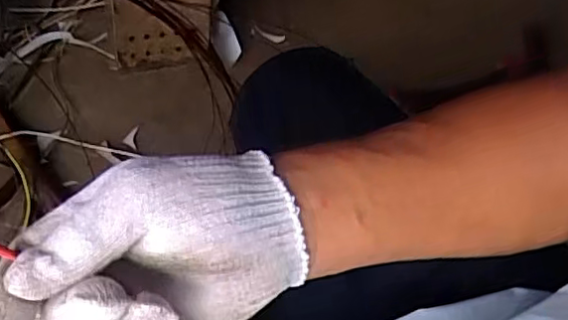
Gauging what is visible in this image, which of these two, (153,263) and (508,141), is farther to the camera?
(508,141)

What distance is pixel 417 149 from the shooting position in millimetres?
347

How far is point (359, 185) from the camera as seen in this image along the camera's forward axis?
12.77 inches

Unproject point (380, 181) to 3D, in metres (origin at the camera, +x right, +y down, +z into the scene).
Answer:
(0.048, 0.012, 0.331)

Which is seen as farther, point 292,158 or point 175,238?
point 292,158

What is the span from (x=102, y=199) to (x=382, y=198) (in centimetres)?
14.7

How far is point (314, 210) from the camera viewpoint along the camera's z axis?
0.991 ft

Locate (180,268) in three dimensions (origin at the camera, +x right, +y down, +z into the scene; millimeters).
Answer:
(-46, 48, 271)

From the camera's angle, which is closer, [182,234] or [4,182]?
[182,234]

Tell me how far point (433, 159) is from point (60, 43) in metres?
1.065

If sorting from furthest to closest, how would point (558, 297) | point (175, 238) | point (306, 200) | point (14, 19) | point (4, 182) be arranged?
point (14, 19) > point (4, 182) > point (558, 297) > point (306, 200) > point (175, 238)

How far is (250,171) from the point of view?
28.9 cm

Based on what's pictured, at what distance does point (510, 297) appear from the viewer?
1.530ft

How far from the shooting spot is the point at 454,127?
35.8 centimetres

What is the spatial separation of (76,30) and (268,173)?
1111 millimetres

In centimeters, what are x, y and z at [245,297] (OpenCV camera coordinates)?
(-1.8, 6.4, 28.4)

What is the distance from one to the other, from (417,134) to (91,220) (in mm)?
187

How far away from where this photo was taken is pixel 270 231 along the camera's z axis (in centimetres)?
28.4

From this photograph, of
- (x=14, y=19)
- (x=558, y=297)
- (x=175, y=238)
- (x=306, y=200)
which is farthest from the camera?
(x=14, y=19)

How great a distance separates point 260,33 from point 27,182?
0.540 m

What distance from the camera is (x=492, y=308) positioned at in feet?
1.506

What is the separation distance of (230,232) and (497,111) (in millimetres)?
182

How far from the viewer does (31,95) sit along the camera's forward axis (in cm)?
115.3
